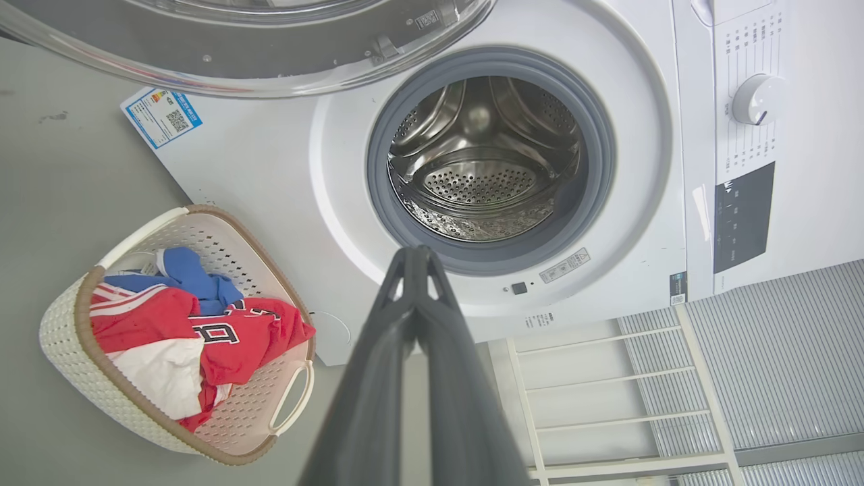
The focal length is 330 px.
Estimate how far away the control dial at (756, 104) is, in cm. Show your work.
Actual size ≈ 6.0 cm
Edges: (754, 125), (760, 73)
Apparent size = √((760 − 754)² + (125 − 73)²) = 52 px
Depth = focal length × actual size ÷ apparent size = 330 × 6.0 ÷ 52 = 38.1 cm
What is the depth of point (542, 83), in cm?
40.8
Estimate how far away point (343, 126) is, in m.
0.463
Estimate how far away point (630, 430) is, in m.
1.695
